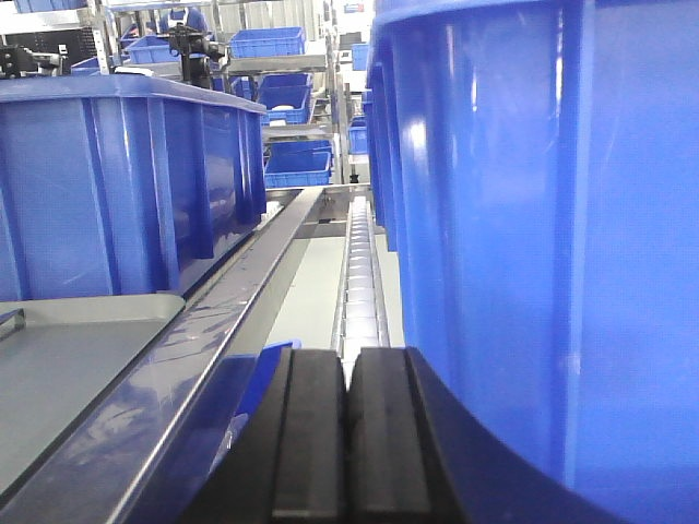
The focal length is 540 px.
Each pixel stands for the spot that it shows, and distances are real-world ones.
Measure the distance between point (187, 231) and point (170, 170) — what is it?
5.5cm

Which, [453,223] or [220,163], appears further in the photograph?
[220,163]

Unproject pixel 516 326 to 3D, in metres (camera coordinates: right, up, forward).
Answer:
(0.055, -0.028, 0.178)

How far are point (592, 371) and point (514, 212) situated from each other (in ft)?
0.21

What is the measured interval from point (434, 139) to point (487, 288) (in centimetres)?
5.1

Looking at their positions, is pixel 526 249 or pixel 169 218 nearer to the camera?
pixel 526 249

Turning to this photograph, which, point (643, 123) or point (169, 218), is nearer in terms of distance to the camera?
point (643, 123)

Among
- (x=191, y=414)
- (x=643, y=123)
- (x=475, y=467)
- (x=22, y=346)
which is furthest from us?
(x=22, y=346)

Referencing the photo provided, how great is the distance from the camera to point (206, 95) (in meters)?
0.50

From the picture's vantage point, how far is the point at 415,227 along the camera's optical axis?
0.18m

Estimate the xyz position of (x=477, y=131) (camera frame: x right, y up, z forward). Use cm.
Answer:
(3.7, 3.2, 15.6)

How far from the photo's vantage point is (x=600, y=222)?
0.16m

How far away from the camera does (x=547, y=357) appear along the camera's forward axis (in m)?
0.18

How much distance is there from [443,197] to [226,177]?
452 mm

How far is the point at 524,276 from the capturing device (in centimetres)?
16.9

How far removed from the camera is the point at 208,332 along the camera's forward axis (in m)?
0.32

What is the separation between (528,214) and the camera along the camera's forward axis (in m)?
0.16

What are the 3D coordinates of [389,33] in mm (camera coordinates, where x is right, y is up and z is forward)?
(12, 63, 163)

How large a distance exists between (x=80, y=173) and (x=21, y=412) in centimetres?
17.2

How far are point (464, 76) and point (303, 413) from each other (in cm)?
10.7

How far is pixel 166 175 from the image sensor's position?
0.40 metres

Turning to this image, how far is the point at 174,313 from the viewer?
0.38 m

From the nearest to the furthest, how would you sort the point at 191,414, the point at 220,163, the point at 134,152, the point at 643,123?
the point at 643,123 → the point at 191,414 → the point at 134,152 → the point at 220,163
